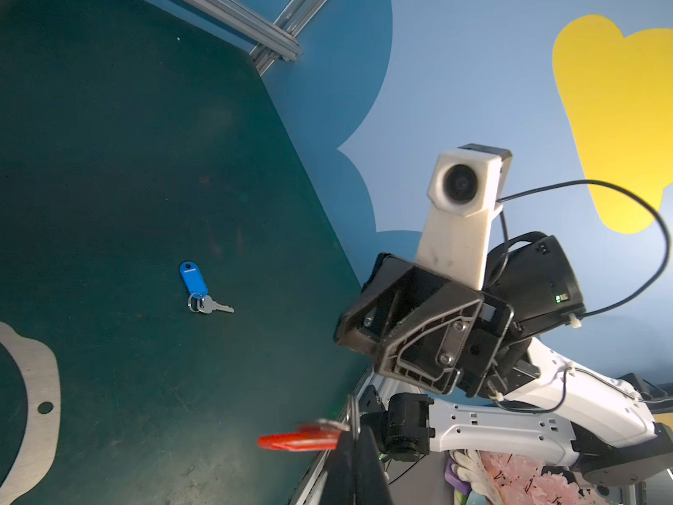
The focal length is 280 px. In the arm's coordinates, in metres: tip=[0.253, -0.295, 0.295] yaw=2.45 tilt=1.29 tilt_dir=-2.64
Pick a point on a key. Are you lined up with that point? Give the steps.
Key: pixel (206, 306)
Spot straight below the gripper: (82, 483)
Offset right in the picture ≈ 0.047 m
Offset up in the picture ≈ 0.177 m
Picture right, in the arm's axes = (cos(yaw), sin(yaw)) = (cos(2.45), sin(2.45)) = (-0.770, 0.638)
Picture up, in the arm's axes = (-sin(yaw), cos(yaw)) = (-0.638, -0.770)
Move = offset right × picture right + offset up × picture up = 0.047 × (-0.770, 0.638) + 0.177 × (-0.638, -0.770) = (-0.149, -0.106) m
Goal = tip + move = (0.253, -0.295) + (-0.149, -0.106) = (0.104, -0.401) m
Length of the move = √((-0.149)² + (-0.106)²) = 0.183 m
Lined up (within 0.02 m)? 0.183 ≥ 0.02, so no
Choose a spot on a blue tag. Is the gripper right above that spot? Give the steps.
Blue tag: pixel (189, 270)
Spot straight below the gripper: (82, 483)
Offset right in the picture ≈ 0.012 m
Offset up in the picture ≈ 0.208 m
Picture right, in the arm's axes = (cos(yaw), sin(yaw)) = (cos(2.45), sin(2.45)) = (-0.770, 0.638)
Picture up, in the arm's axes = (-sin(yaw), cos(yaw)) = (-0.638, -0.770)
Move = offset right × picture right + offset up × picture up = 0.012 × (-0.770, 0.638) + 0.208 × (-0.638, -0.770) = (-0.142, -0.153) m
Goal = tip + move = (0.253, -0.295) + (-0.142, -0.153) = (0.111, -0.448) m
Length of the move = √((-0.142)² + (-0.153)²) = 0.209 m
Lined up (within 0.02 m)? 0.209 ≥ 0.02, so no
